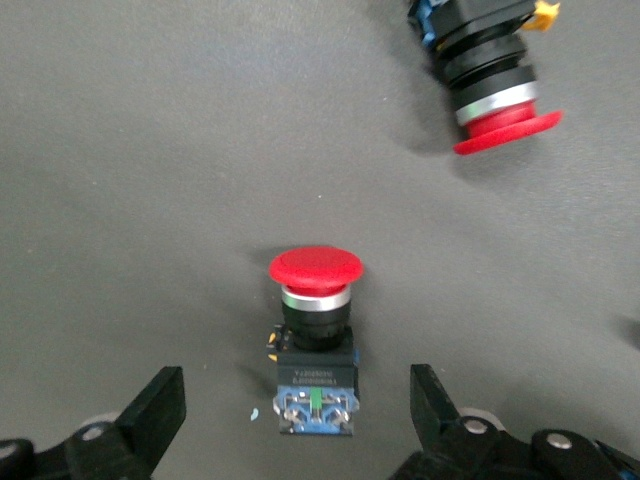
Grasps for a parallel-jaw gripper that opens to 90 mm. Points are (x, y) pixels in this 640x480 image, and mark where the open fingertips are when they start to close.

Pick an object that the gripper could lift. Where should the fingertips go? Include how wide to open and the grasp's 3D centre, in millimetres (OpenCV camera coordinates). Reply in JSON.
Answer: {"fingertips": [[247, 328], [380, 332]], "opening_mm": 62, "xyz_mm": [-4, 40, 181]}

